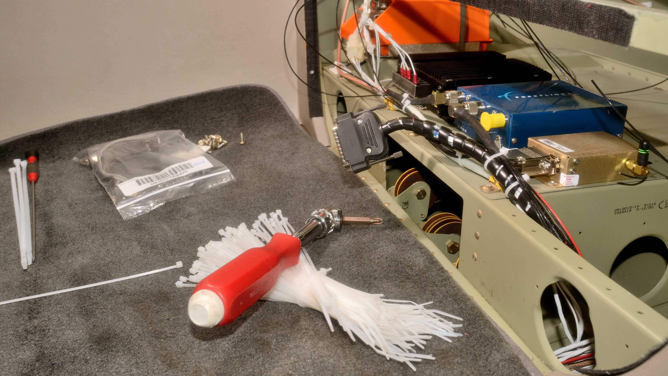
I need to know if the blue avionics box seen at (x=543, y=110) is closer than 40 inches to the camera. yes
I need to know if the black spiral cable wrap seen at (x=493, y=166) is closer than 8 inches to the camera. no
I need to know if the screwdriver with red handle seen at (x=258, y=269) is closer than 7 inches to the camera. no
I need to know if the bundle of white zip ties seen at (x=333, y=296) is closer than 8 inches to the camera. no
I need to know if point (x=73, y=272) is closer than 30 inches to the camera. yes
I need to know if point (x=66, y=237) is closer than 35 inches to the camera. yes
